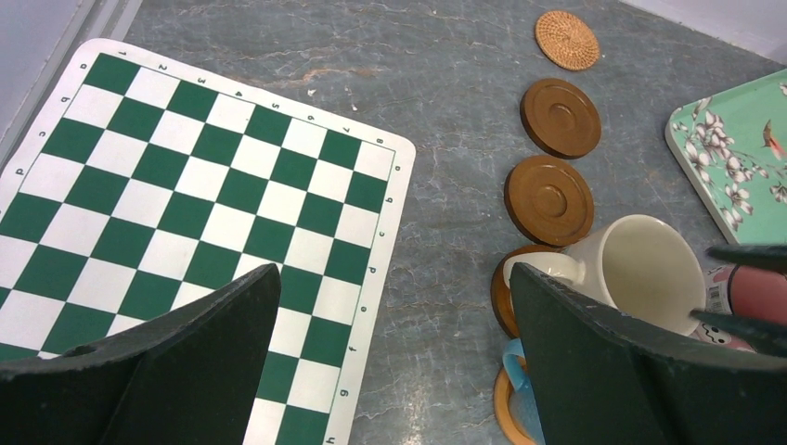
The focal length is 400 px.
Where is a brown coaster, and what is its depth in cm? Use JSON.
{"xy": [559, 113], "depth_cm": 50.0}
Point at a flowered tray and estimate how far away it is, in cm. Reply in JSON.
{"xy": [725, 133], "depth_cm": 57.8}
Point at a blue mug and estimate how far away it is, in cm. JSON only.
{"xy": [522, 408], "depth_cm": 33.4}
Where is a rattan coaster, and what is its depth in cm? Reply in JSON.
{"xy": [566, 41], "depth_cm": 54.7}
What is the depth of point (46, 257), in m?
0.31
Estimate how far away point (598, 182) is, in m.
0.49
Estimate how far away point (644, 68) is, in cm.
58.2
